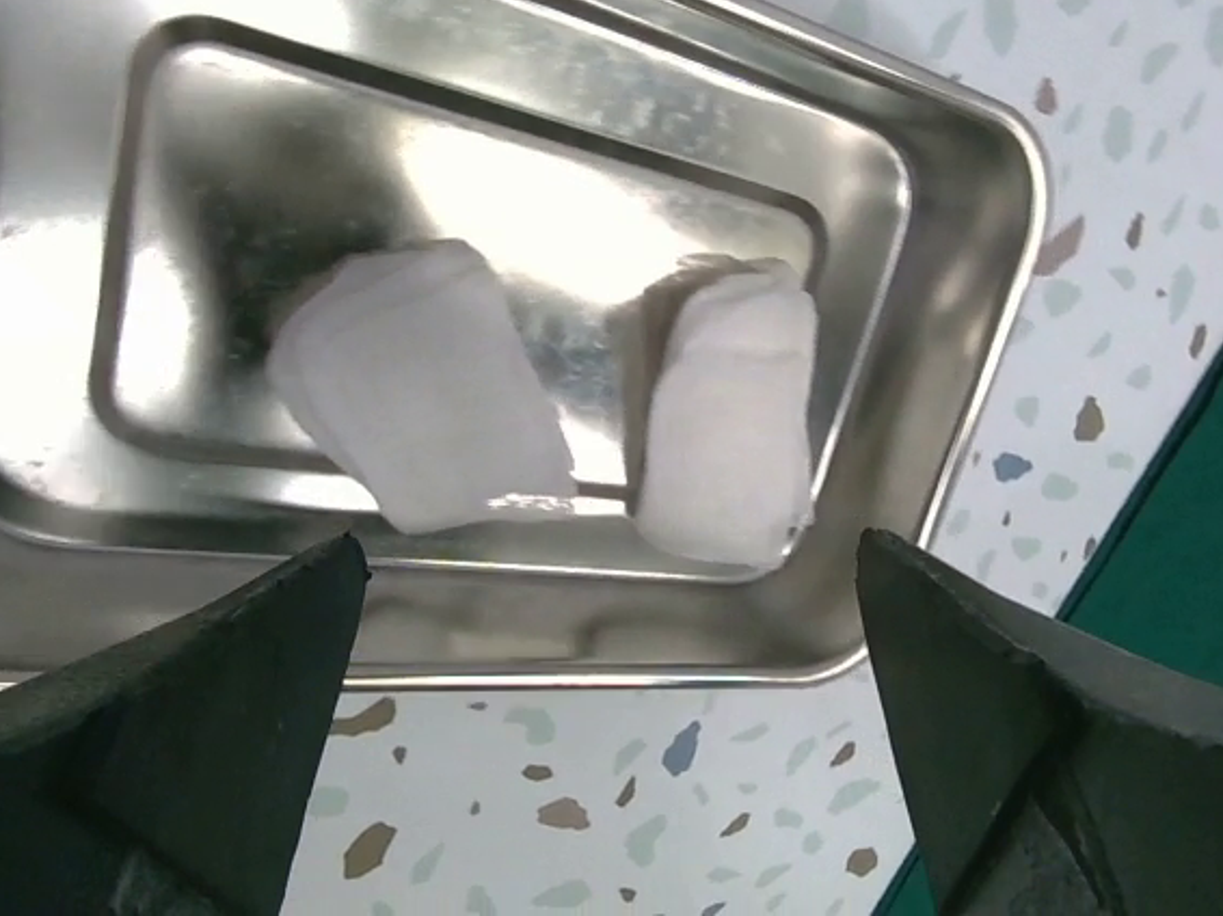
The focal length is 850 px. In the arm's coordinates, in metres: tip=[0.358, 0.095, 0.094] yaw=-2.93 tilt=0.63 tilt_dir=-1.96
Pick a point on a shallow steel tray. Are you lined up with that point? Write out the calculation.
Shallow steel tray: at (243, 85)
Spot straight below the gripper: (518, 421)
Offset right in the image ≈ -0.052 m
Offset up in the image ≈ 0.078 m
Image right, in the arm's axes = (cos(yaw), sin(yaw)) = (cos(-2.93), sin(-2.93)) = (-0.978, -0.210)
Image up, in the arm's axes = (-sin(yaw), cos(yaw)) = (0.210, -0.978)
Move = offset right · image right + offset up · image up = -0.052 · (-0.978, -0.210) + 0.078 · (0.210, -0.978) = (0.067, -0.065) m
Target = tip + move = (0.358, 0.095) + (0.067, -0.065) = (0.425, 0.030) m
Length of the move = √(0.067² + (-0.065)²) = 0.093 m
Lined up (within 0.02 m)? 0.093 ≥ 0.02, so no
